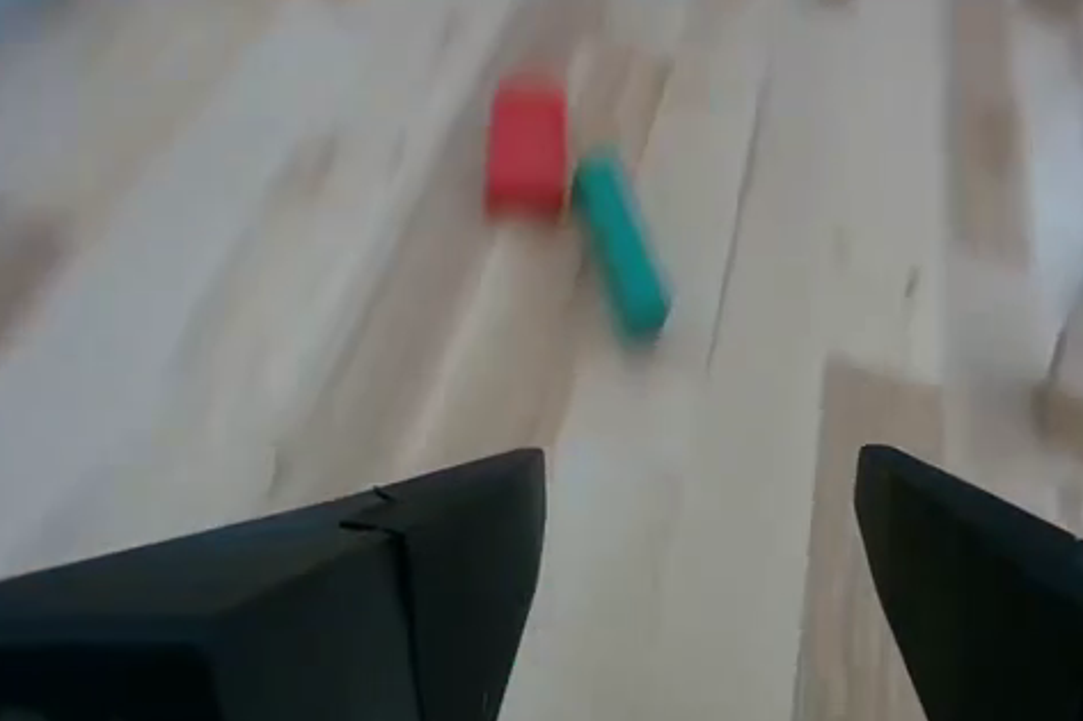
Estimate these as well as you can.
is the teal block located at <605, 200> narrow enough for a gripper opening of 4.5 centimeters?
Yes.
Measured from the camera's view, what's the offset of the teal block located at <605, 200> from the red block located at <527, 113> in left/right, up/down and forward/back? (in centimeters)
right 3.3 / down 4.2 / back 2.9
